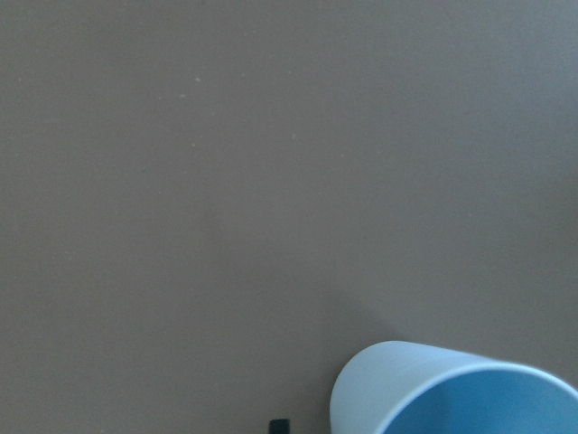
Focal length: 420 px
Input: Say the depth of pixel (326, 207). Report lengths in inches. Return JSON.
Output: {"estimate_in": 7.7}
Input: Say the depth of pixel (471, 202). Report lengths in inches. Return JSON.
Output: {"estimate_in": 7.9}
Input: Say the depth of pixel (261, 332). Report lengths in inches. Return JSON.
Output: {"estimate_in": 7.4}
Input: Say the depth of pixel (69, 221). Report lengths in inches. Return JSON.
Output: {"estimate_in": 7.3}
Input: Say the depth of pixel (249, 348). Report lengths in inches. Return JSON.
Output: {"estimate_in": 7.3}
Input: Say the depth of pixel (48, 340). Report lengths in inches. Return JSON.
Output: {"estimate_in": 7.0}
Input: Estimate the true distance between pixel (249, 348) and pixel (326, 207). Report lengths in inches. Return JSON.
Output: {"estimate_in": 2.8}
